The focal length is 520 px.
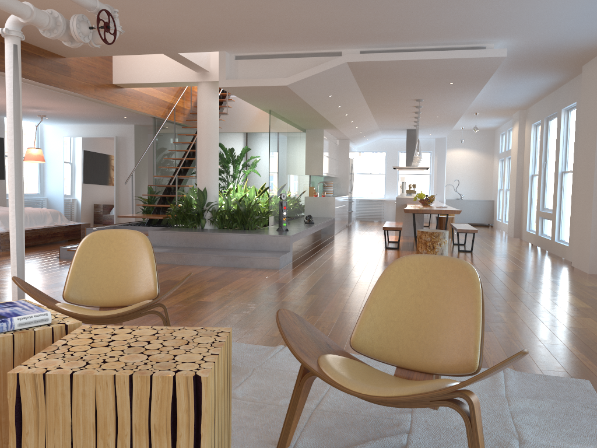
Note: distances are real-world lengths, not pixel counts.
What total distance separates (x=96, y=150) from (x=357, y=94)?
21.2 feet

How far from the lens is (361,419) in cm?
229

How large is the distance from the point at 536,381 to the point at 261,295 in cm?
267

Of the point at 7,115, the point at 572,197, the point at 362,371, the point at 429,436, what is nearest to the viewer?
the point at 362,371

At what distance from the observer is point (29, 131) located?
11684mm

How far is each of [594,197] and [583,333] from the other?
3.29m

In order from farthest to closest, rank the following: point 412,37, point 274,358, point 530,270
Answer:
point 530,270, point 412,37, point 274,358

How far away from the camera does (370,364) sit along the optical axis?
3.03 m

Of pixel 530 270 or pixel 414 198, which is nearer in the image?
pixel 530 270

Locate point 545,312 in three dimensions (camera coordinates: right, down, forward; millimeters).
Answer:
(2107, 752, 4402)

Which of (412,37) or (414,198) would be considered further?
(414,198)

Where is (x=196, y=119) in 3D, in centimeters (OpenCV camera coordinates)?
(-222, -227, 1121)

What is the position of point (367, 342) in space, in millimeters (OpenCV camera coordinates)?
(296, 510, 2233)

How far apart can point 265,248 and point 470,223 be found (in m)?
9.22

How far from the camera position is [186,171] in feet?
30.9

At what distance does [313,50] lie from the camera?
6.36 metres

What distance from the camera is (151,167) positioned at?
42.2ft

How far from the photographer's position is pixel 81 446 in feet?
4.66

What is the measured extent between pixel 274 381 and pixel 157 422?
1378 mm

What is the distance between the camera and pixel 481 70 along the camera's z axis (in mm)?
6493

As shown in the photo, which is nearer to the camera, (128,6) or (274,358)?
(274,358)

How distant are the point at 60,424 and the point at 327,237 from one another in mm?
9206

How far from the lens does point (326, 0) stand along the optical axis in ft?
15.3
